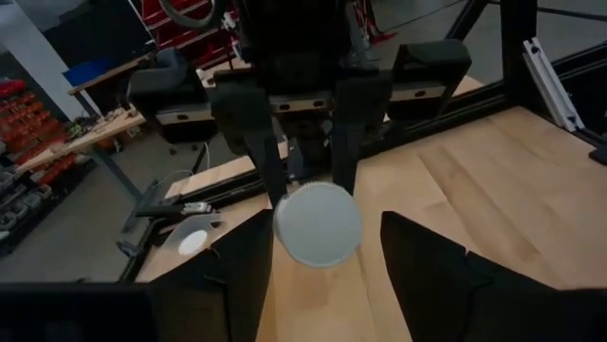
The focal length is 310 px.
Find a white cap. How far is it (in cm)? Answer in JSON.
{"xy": [317, 214], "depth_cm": 9.2}
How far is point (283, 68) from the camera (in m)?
0.17
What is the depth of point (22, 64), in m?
4.01
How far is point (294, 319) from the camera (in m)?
0.36
